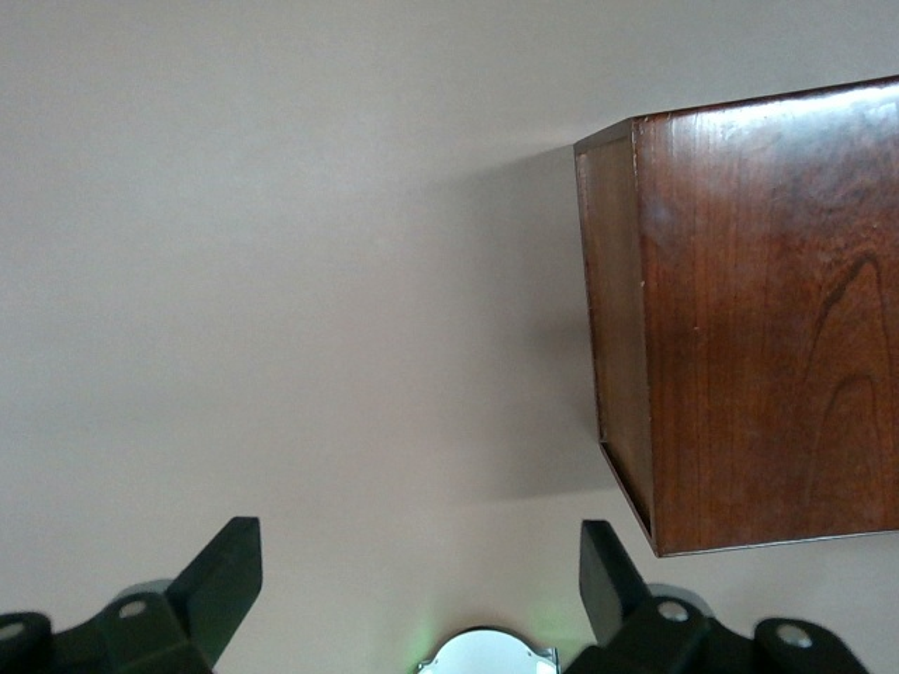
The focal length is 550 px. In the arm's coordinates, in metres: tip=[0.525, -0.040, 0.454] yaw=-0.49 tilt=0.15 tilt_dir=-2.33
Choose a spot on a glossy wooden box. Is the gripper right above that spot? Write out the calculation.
Glossy wooden box: at (740, 221)
Where the gripper would land: (460, 305)
Error right in the picture ≈ 0.203 m
Error up in the picture ≈ 0.091 m
Picture right, in the arm's axes = (cos(yaw), sin(yaw)) = (cos(-0.49), sin(-0.49)) = (0.882, -0.471)
Picture up, in the arm's axes = (-sin(yaw), cos(yaw)) = (0.471, 0.882)
Move = error right * picture right + error up * picture up = 0.203 * (0.882, -0.471) + 0.091 * (0.471, 0.882) = (0.222, -0.015) m
Goal = tip + move = (0.525, -0.040) + (0.222, -0.015) = (0.747, -0.055) m
Distance to move = sqrt(0.222^2 + (-0.015)^2) = 0.223 m
Lined up (within 0.02 m)? 0.223 >= 0.02, so no
